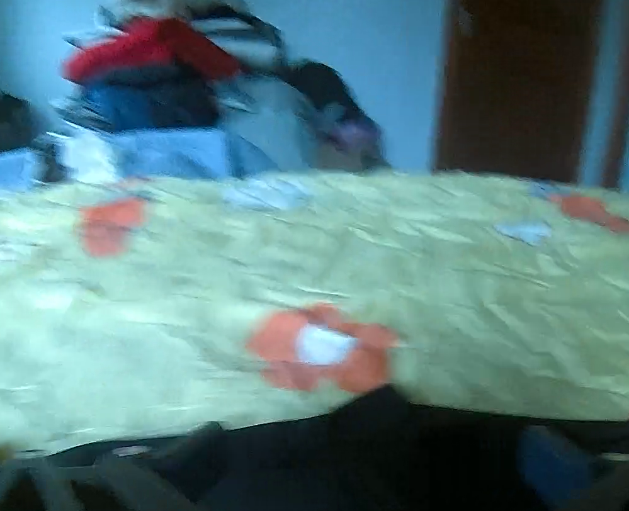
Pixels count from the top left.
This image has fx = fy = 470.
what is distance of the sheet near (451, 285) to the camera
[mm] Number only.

358

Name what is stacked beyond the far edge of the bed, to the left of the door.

a pile of clothes or fabrics

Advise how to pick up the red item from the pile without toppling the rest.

pinch a loose fold and lift slowly

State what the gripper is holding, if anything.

nothing that can be seen clearly

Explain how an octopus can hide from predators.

An octopus can change its skin colour and texture to blend in with its surroundings.

